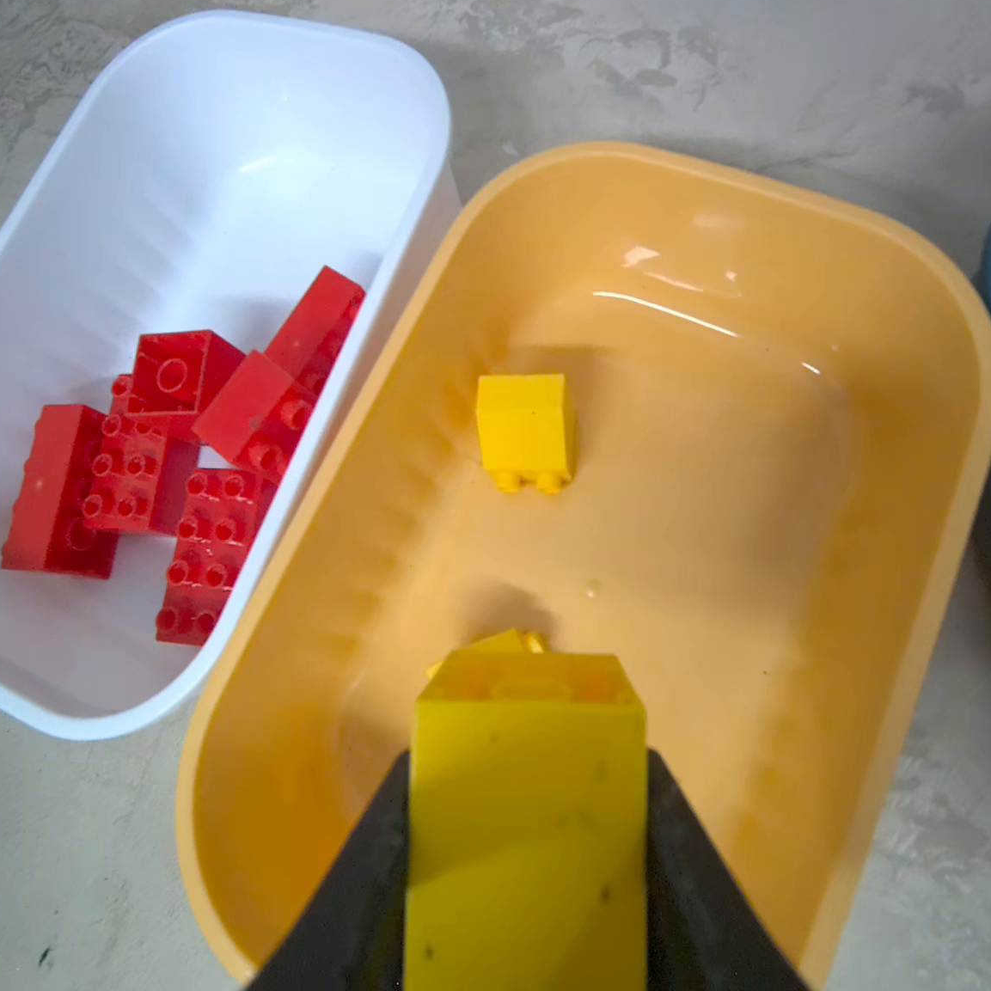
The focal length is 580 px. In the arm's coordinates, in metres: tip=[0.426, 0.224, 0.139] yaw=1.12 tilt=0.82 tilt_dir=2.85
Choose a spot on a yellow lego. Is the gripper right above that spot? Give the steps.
Yellow lego: at (526, 852)
Going straight down, the gripper lands at: (522, 799)
Error right in the image ~ 0.004 m
Error up in the image ~ -0.002 m
Image right, in the arm's axes = (cos(yaw), sin(yaw)) = (cos(1.12), sin(1.12)) = (0.436, 0.900)
Image up, in the arm's axes = (-sin(yaw), cos(yaw)) = (-0.900, 0.436)
Move = error right * image right + error up * image up = 0.004 * (0.436, 0.900) + (-0.002) * (-0.900, 0.436) = (0.004, 0.003) m
Target = tip + move = (0.426, 0.224) + (0.004, 0.003) = (0.430, 0.227) m
Length of the move = sqrt(0.004**2 + 0.003**2) = 0.005 m
Lined up (within 0.02 m)? 0.005 < 0.02, so yes
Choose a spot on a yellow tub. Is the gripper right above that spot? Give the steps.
Yellow tub: at (986, 425)
Going straight down, the gripper lands at: (522, 799)
Error right in the image ~ 0.110 m
Error up in the image ~ 0.073 m
Image right, in the arm's axes = (cos(yaw), sin(yaw)) = (cos(1.12), sin(1.12)) = (0.436, 0.900)
Image up, in the arm's axes = (-sin(yaw), cos(yaw)) = (-0.900, 0.436)
Move = error right * image right + error up * image up = 0.110 * (0.436, 0.900) + 0.073 * (-0.900, 0.436) = (-0.018, 0.131) m
Target = tip + move = (0.426, 0.224) + (-0.018, 0.131) = (0.408, 0.355) m
Length of the move = sqrt((-0.018)**2 + 0.131**2) = 0.132 m
Lined up (within 0.02 m)? 0.132 >= 0.02, so no
